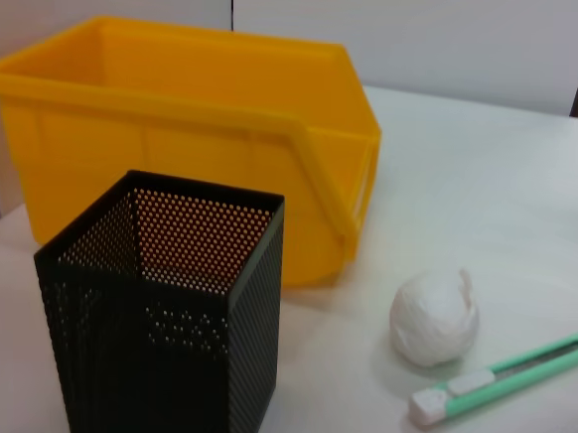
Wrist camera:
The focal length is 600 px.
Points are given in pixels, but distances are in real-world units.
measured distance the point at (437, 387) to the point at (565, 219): 0.24m.
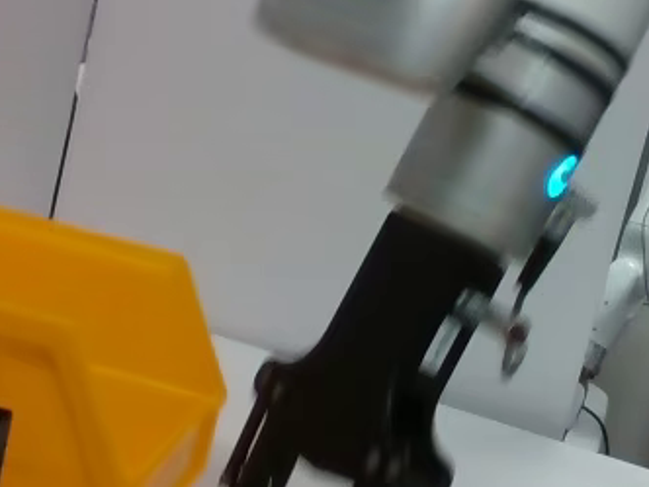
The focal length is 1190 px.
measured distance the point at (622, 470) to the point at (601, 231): 0.16m.
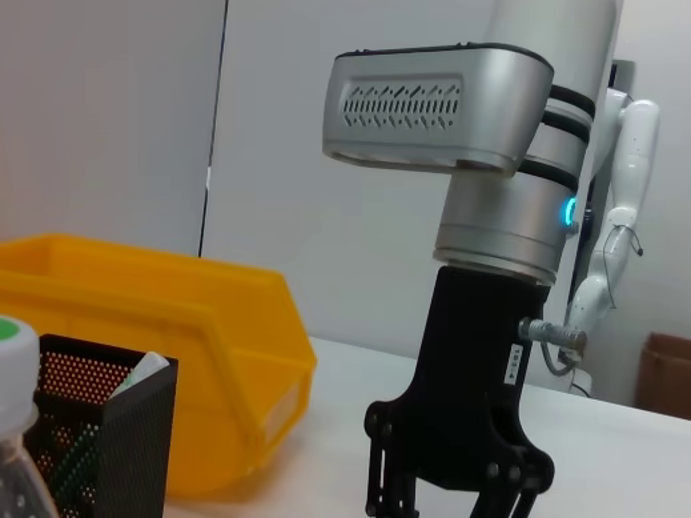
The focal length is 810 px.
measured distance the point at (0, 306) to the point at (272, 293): 0.18m.
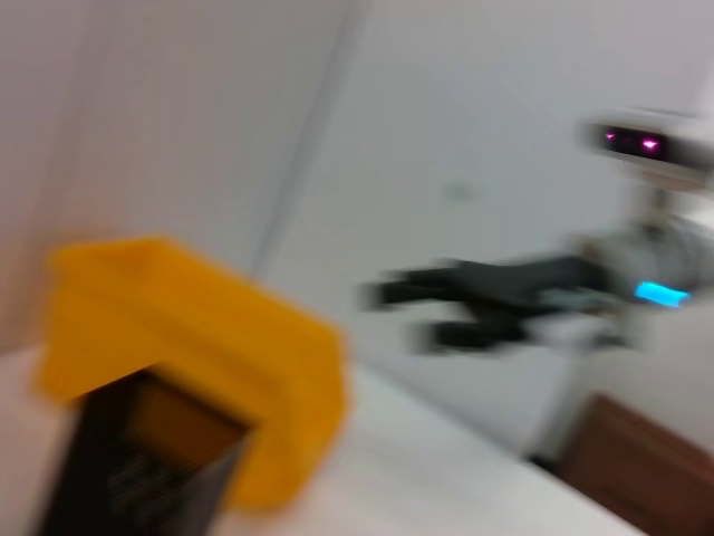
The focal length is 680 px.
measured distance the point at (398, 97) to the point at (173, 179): 0.31m.
